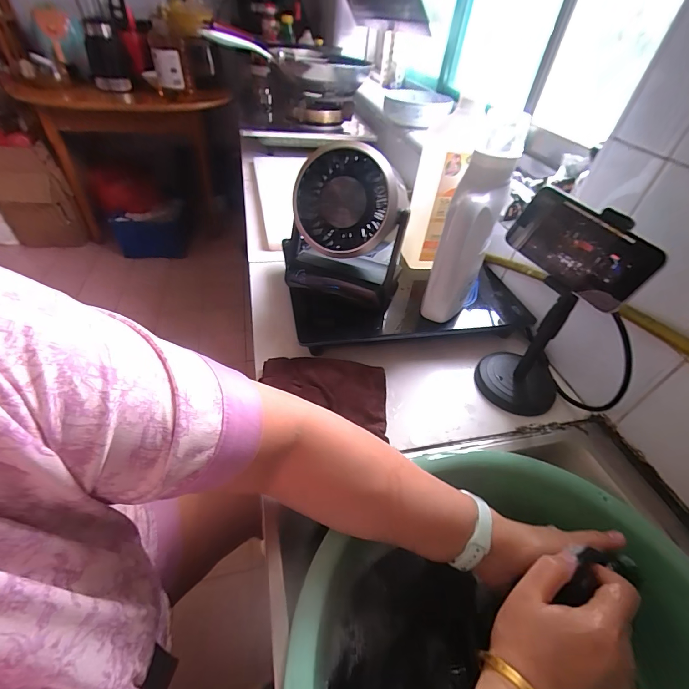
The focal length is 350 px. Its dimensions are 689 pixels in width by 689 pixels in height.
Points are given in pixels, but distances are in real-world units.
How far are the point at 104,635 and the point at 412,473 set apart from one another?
246mm

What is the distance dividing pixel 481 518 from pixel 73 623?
31.1 cm

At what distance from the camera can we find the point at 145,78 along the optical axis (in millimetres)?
1940

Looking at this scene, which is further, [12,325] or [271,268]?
[271,268]

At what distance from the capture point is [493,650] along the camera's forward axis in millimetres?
268

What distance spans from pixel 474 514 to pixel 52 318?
1.158 ft

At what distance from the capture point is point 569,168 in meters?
0.641

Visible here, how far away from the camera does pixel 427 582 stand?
360 millimetres

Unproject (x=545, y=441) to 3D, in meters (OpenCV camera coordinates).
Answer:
(0.251, 0.121, 0.440)

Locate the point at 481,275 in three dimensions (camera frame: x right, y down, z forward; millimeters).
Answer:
(244, -122, 626)

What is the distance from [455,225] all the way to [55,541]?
1.536 feet

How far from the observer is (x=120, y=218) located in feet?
7.004

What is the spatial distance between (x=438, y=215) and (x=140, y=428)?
0.517 metres

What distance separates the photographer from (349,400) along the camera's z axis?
17.65 inches

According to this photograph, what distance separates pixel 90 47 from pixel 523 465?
2.768 metres

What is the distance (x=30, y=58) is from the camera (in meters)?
1.912

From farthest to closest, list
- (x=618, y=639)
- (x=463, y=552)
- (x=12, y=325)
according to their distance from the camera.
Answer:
(x=463, y=552) → (x=618, y=639) → (x=12, y=325)

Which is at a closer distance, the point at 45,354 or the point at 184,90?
the point at 45,354

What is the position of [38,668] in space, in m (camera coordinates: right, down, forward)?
(-0.160, 0.169, 0.184)

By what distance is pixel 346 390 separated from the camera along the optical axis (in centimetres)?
46.2

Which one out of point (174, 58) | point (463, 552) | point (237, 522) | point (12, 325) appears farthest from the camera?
point (174, 58)

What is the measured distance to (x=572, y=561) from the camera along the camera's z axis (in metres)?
0.287
